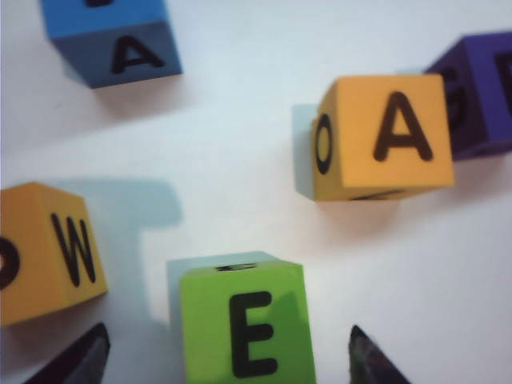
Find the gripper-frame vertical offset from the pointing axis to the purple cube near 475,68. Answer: 48 mm up
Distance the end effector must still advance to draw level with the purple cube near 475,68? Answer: 109 mm
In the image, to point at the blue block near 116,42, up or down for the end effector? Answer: up
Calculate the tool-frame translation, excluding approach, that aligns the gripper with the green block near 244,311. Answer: 2 mm right, 28 mm down
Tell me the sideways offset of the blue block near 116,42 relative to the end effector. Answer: 57 mm left
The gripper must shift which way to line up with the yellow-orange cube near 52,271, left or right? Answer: left
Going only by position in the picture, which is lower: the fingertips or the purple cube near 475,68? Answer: the fingertips
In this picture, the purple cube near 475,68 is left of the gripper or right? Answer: right
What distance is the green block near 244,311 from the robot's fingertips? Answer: 45 mm
